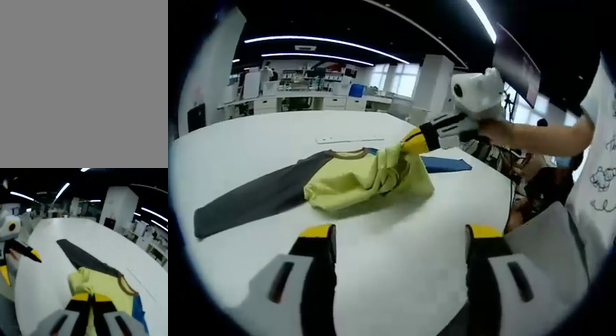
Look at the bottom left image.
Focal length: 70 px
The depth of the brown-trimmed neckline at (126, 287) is 0.8 feet.
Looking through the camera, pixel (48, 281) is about 0.8 feet away.
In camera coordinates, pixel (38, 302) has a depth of 0.5 feet.
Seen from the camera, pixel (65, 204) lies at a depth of 15.0 feet.
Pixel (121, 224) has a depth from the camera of 8.2 feet.
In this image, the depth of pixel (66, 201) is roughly 14.5 feet.
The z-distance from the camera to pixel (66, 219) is 4.2 feet.
